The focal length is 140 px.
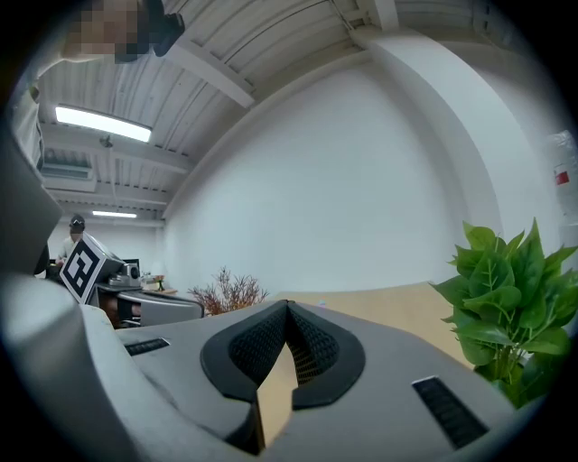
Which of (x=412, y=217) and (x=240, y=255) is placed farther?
(x=240, y=255)

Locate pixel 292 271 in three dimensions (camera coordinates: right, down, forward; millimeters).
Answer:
(17, 294, 927)

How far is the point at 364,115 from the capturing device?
0.698m

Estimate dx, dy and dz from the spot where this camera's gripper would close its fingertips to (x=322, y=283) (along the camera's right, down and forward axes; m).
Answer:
(0.214, 0.289, 0.699)

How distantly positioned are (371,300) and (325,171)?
0.790 metres

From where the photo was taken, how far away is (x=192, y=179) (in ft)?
6.845

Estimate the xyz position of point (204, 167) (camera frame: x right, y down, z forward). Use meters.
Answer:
(-1.341, -0.975, 1.838)

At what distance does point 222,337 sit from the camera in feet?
0.187

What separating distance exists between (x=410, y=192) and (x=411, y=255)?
0.334m

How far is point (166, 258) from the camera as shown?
298.4 centimetres

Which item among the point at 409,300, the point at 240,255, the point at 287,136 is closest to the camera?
the point at 409,300

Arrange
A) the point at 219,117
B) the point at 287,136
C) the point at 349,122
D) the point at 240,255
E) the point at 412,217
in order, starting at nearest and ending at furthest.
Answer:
the point at 412,217 < the point at 349,122 < the point at 287,136 < the point at 240,255 < the point at 219,117

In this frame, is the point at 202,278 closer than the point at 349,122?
No

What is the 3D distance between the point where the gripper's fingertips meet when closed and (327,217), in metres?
0.763

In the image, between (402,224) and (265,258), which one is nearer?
(402,224)

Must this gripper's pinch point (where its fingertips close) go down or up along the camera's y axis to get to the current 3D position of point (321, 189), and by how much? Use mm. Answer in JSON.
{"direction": "up", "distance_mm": 307}

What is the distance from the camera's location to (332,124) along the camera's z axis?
816 millimetres

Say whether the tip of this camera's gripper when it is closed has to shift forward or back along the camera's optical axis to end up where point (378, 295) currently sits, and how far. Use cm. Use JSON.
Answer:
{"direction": "forward", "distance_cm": 46.7}

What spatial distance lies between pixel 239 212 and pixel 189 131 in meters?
1.946

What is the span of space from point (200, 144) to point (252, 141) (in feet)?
5.150

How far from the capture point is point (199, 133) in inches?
68.99

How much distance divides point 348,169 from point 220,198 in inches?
53.48

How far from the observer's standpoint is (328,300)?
2.249 ft

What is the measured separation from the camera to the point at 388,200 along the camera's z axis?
2.098 feet

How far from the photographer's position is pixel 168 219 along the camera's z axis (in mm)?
2995

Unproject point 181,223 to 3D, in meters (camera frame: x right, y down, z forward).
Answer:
(-2.089, -0.113, 2.243)

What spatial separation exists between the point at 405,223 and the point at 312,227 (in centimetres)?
54.4
